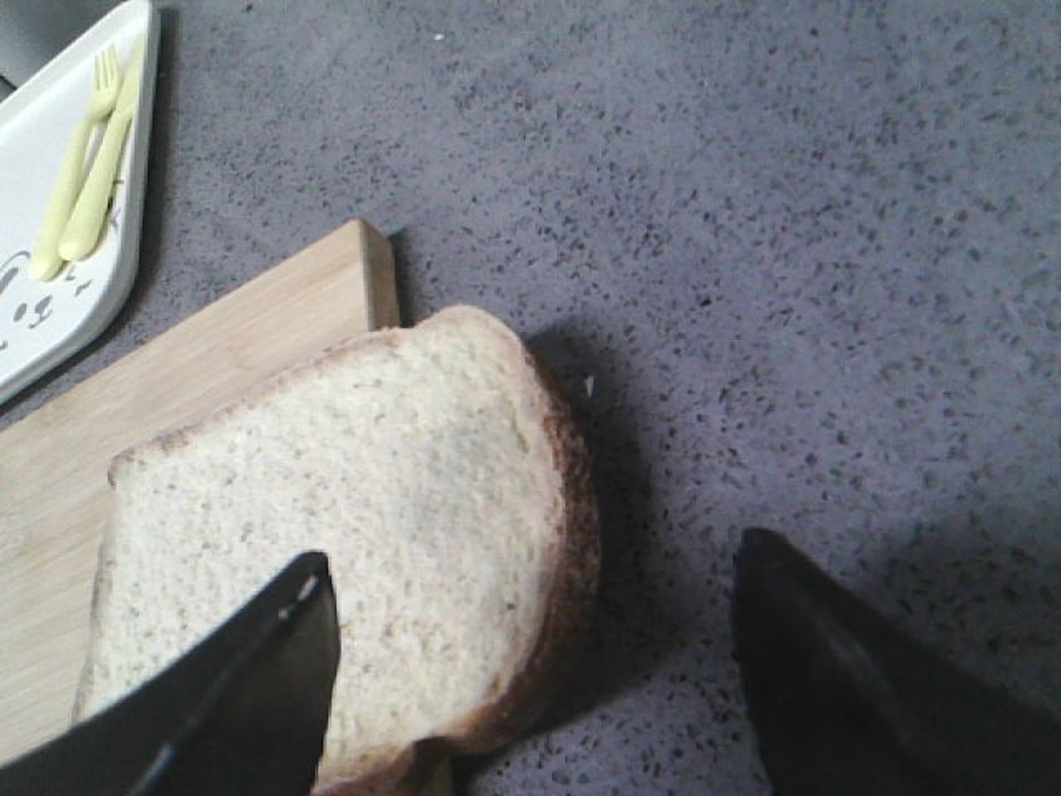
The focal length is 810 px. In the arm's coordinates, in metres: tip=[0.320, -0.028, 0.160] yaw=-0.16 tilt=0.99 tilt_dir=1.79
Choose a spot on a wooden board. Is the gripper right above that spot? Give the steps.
Wooden board: at (329, 294)
Going straight down, the gripper lands at: (698, 673)
Error right in the picture ≈ -0.098 m
Error up in the picture ≈ 0.119 m
Picture right, in the arm's axes = (cos(yaw), sin(yaw)) = (cos(-0.16), sin(-0.16)) = (0.987, -0.159)
Picture up, in the arm's axes = (-sin(yaw), cos(yaw)) = (0.159, 0.987)
Move = error right · picture right + error up · picture up = -0.098 · (0.987, -0.159) + 0.119 · (0.159, 0.987) = (-0.078, 0.133) m
Target = tip + move = (0.320, -0.028) + (-0.078, 0.133) = (0.242, 0.105) m
Length of the move = √((-0.078)² + 0.133²) = 0.154 m
Lined up (within 0.02 m)? 0.154 ≥ 0.02, so no
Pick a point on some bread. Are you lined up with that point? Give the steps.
Bread: at (418, 455)
Going straight down, the gripper lands at: (698, 673)
Error right in the picture ≈ -0.047 m
Error up in the picture ≈ 0.046 m
Picture right, in the arm's axes = (cos(yaw), sin(yaw)) = (cos(-0.16), sin(-0.16)) = (0.987, -0.159)
Picture up, in the arm's axes = (-sin(yaw), cos(yaw)) = (0.159, 0.987)
Move = error right · picture right + error up · picture up = -0.047 · (0.987, -0.159) + 0.046 · (0.159, 0.987) = (-0.039, 0.053) m
Target = tip + move = (0.320, -0.028) + (-0.039, 0.053) = (0.281, 0.025) m
Length of the move = √((-0.039)² + 0.053²) = 0.066 m
Lined up (within 0.02 m)? 0.066 ≥ 0.02, so no
